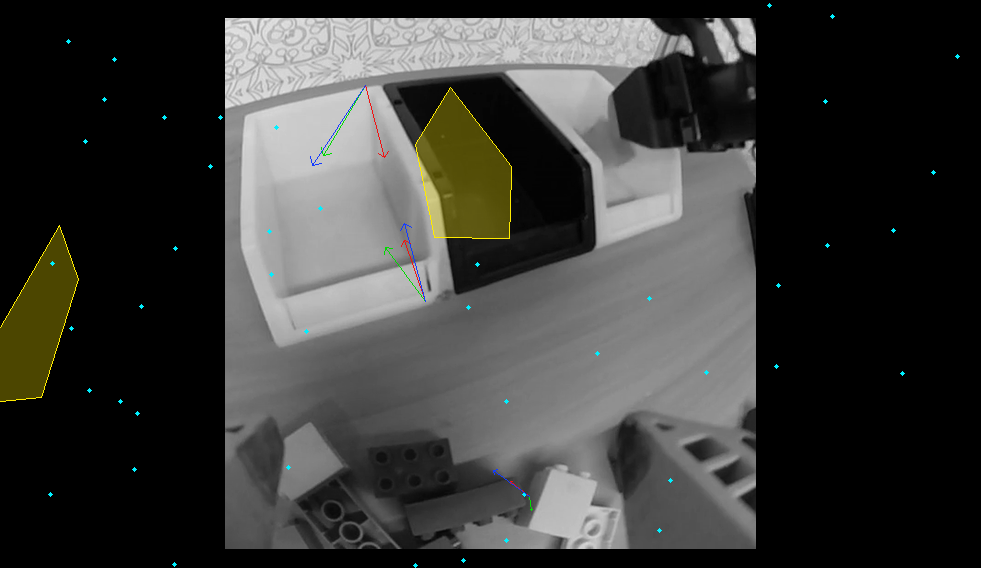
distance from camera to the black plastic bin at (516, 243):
26 centimeters
